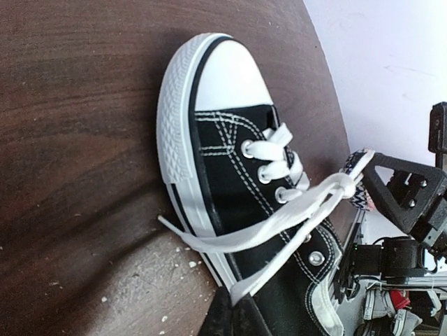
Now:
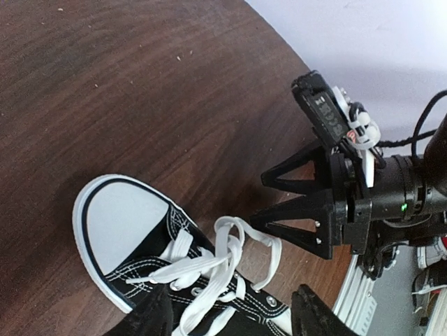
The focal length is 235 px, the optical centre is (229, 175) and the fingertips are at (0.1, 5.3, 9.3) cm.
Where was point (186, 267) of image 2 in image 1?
[281, 154]
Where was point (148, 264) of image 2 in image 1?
[251, 129]
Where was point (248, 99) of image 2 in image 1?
[303, 89]
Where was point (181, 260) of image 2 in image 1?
[279, 146]
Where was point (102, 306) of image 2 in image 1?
[129, 174]
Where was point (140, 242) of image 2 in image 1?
[248, 106]
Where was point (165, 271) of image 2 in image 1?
[263, 147]
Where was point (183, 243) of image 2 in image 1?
[284, 136]
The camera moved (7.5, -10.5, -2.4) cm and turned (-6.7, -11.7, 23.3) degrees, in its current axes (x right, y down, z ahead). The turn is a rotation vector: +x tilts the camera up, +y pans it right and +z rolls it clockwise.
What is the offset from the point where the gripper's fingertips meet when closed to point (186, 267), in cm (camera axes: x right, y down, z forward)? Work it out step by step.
Same point in image 1: (281, 154)
Lens distortion: small
With the camera's turn undone = (281, 154) rotated by (6.7, 11.7, -23.3) degrees = (315, 93)
Disparity in y = 93 - 267 = -174 px
Pixels from centre = 93 - 175 = -82 px
Depth = (focal length * move down - pixels from centre * move ahead) / disparity = (235 * (-10.5) - (-82) * (-2.4)) / (-174) = (-2467.5 - 196.8) / (-174) = -2664.3 / (-174) = 15.3 cm
Right of the camera ~ -3.0 cm
Down from the camera ~ 6.4 cm
From the fingertips = (right, down, depth) - fingertips = (-3.0, 6.4, 15.3) - (0.1, 5.3, 9.3) = (-3.1, 1.1, 6.0) cm
Would the fingertips close on that exact spot? no
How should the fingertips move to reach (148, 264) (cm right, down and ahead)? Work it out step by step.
Same point in image 1: (251, 129)
Lens distortion: large, but it has little effect on this depth
With the camera's turn undone = (251, 129) rotated by (6.7, 11.7, -23.3) degrees = (274, 83)
Disparity in y = 83 - 264 = -181 px
Pixels from centre = 83 - 175 = -92 px
Depth = (focal length * move down - pixels from centre * move ahead) / disparity = (235 * (-10.5) - (-92) * (-2.4)) / (-181) = (-2467.5 - 220.8) / (-181) = -2688.3 / (-181) = 14.9 cm
Right of the camera ~ -5.6 cm
Down from the camera ~ 6.2 cm
From the fingertips = (right, down, depth) - fingertips = (-5.6, 6.2, 14.9) - (0.1, 5.3, 9.3) = (-5.7, 0.9, 5.6) cm
Would the fingertips close on that exact spot? no
